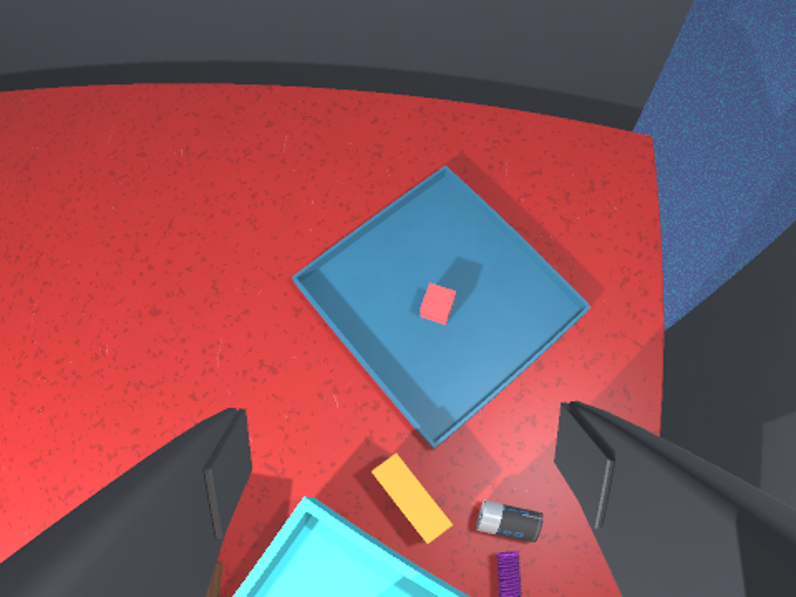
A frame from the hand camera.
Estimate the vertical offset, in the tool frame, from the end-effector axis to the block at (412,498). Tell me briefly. Target offset 0.171 m down.
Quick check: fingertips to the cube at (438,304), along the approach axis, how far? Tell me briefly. 0.336 m along the approach axis.
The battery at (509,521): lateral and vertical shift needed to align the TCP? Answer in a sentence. Shift 0.099 m right and 0.193 m down.
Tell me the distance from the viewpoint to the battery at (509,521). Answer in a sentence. It's roughly 0.388 m from the lens.
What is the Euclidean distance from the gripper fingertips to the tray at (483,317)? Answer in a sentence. That's about 0.367 m.
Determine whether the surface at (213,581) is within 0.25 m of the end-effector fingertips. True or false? False.
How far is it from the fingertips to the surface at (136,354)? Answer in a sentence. The surface at (136,354) is 0.442 m away.
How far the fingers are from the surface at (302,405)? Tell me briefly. About 0.353 m straight-line.
